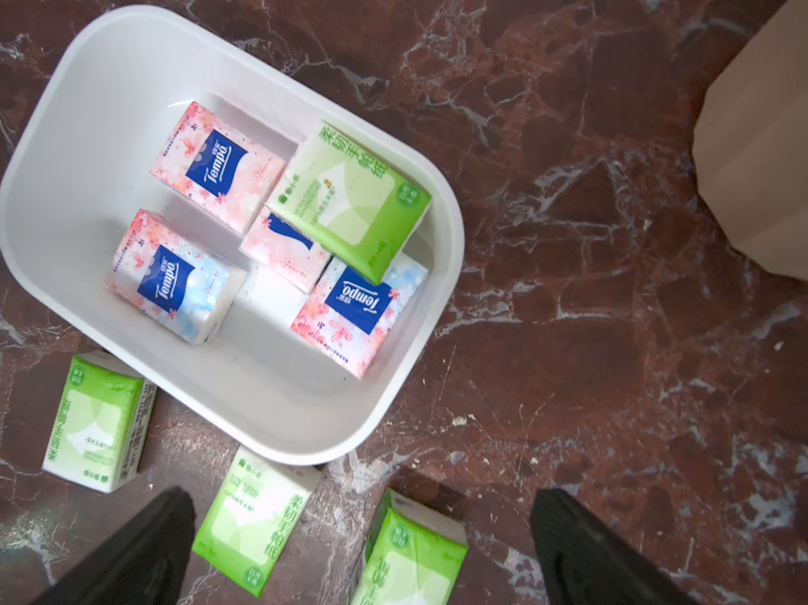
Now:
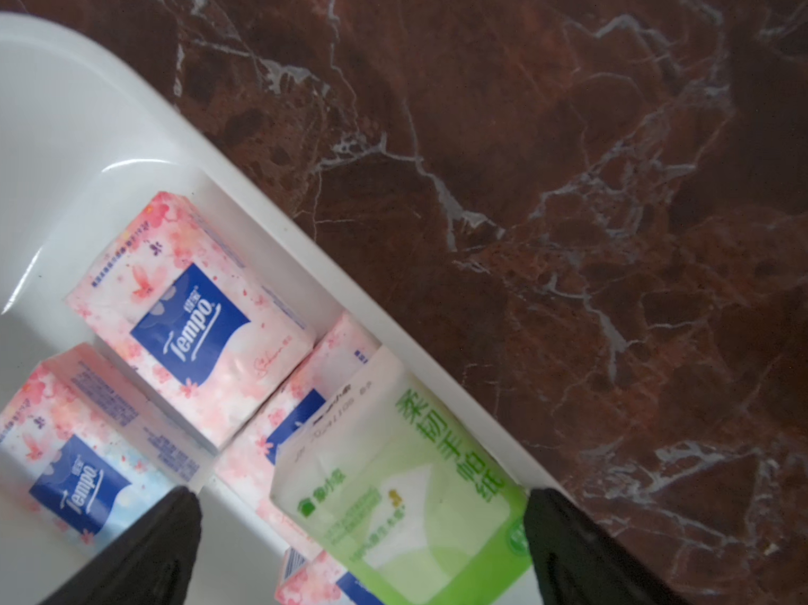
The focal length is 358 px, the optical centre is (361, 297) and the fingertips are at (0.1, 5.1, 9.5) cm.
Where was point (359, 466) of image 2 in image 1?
[305, 170]
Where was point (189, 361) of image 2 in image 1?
[218, 182]
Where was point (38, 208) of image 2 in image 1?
[129, 142]
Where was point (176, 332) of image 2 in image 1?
[209, 167]
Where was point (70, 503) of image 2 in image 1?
[160, 293]
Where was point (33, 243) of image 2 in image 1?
[125, 164]
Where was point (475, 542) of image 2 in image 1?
[379, 200]
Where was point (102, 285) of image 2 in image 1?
[168, 154]
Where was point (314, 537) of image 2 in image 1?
[289, 215]
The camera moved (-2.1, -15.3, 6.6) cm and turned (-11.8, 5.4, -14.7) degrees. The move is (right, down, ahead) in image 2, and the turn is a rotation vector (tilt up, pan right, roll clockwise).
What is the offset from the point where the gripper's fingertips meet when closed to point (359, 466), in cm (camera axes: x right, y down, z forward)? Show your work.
In image 1: (305, 170)
Lens distortion: small
Corrected for the turn = (305, 170) rotated by (11.8, -5.4, 14.7) degrees = (311, 60)
Parallax in y = 60 - 466 = -406 px
Pixels from centre = 60 - 297 = -237 px
Depth = (focal length * move down - pixels from centre * move ahead) / parallax = (358 * (-15.3) - (-237) * 6.6) / (-406) = (-5477.4 - (-1564.2)) / (-406) = -3913.2 / (-406) = 9.6 cm
Right of the camera: about 0.0 cm
Down from the camera: about 4.3 cm
Offset = (right, down, depth) - fingertips = (0.0, 4.3, 9.6) - (0.1, 5.1, 9.5) = (-0.1, -0.8, 0.1) cm
If I closed now, would that point be between the fingertips? yes
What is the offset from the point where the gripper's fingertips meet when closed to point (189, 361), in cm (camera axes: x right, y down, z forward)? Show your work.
In image 1: (218, 182)
Lens distortion: small
Corrected for the turn = (218, 182) rotated by (11.8, -5.4, 14.7) degrees = (209, 43)
Parallax in y = 43 - 361 = -318 px
Pixels from centre = 43 - 297 = -254 px
Depth = (focal length * move down - pixels from centre * move ahead) / parallax = (358 * (-15.3) - (-254) * 6.6) / (-318) = (-5477.4 - (-1676.4)) / (-318) = -3801 / (-318) = 12.0 cm
Right of the camera = (x - centre x) * depth / focal length = (189 - 361) * 12.0 / 358 = -5.8 cm
Down from the camera = (y - centre y) * depth / focal length = (361 - 297) * 12.0 / 358 = 2.1 cm
Offset = (right, down, depth) - fingertips = (-5.8, 2.1, 12.0) - (0.1, 5.1, 9.5) = (-5.9, -3.0, 2.5) cm
If I closed now, would that point be between the fingertips? no
